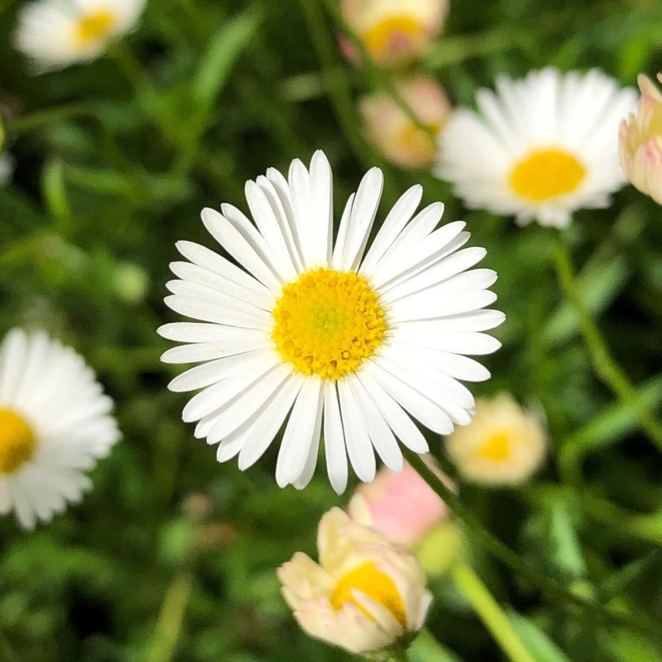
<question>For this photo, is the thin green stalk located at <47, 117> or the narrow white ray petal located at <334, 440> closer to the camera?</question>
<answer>the narrow white ray petal</answer>
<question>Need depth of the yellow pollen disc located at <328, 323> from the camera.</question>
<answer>0.082 m</answer>
